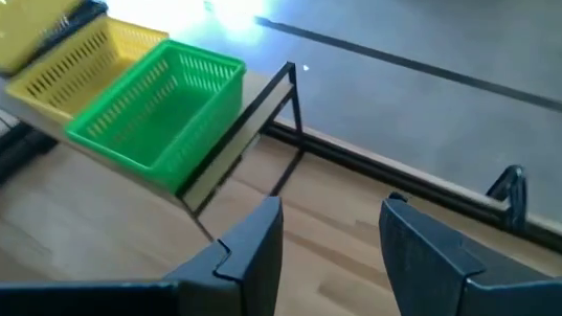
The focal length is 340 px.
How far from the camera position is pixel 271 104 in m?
0.39

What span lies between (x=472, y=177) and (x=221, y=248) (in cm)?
162.8

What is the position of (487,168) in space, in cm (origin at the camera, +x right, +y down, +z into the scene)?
(92.9, 4.9, 146.9)

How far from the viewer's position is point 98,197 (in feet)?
1.76

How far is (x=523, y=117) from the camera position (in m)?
1.61

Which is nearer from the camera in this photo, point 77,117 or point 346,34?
point 77,117

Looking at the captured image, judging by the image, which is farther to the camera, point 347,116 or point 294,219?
point 347,116

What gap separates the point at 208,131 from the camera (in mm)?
327

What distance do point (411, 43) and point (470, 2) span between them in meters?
0.64

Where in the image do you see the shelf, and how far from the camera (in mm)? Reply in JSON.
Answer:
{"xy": [243, 141], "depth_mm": 362}

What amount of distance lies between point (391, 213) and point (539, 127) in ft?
6.37

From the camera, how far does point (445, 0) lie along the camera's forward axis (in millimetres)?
2262

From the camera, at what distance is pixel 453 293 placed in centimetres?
6.3

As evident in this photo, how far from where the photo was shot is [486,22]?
2084mm

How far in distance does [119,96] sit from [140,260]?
9.15 inches

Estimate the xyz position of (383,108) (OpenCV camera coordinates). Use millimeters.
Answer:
(536, -260, 1737)

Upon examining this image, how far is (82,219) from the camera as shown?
1.696 ft

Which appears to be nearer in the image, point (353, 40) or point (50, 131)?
point (50, 131)
